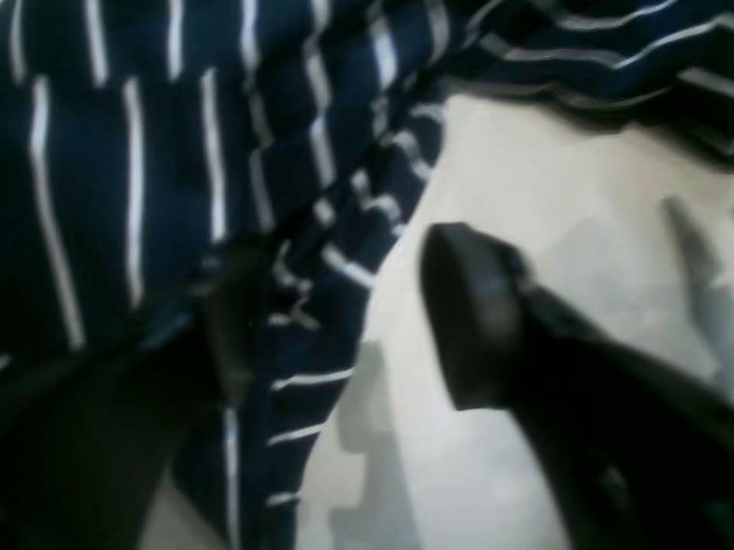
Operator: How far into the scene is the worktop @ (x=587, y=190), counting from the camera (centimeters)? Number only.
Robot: 21.6
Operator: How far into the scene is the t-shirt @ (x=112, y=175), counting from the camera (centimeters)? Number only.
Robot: 14.8
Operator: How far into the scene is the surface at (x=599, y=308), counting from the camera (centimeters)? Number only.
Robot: 21.1
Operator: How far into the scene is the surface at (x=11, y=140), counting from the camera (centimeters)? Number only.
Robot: 14.1
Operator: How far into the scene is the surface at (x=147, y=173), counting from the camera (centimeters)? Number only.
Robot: 15.1
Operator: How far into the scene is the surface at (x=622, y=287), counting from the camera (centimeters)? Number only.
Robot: 21.4
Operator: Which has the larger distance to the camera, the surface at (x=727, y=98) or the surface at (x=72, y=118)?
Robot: surface at (x=727, y=98)
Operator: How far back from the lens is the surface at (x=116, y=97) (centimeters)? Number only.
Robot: 14.9
